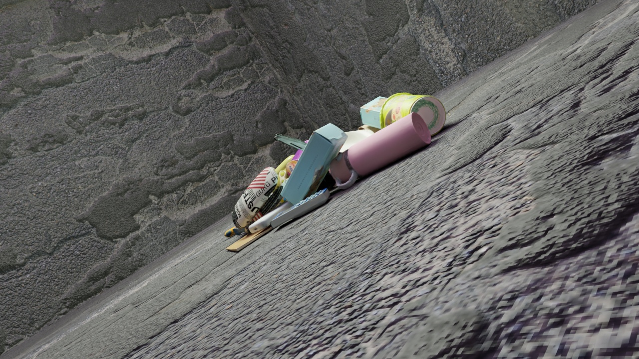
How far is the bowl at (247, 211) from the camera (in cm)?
115.9
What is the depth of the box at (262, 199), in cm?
102.0
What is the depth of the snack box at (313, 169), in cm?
94.0
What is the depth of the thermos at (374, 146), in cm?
86.3
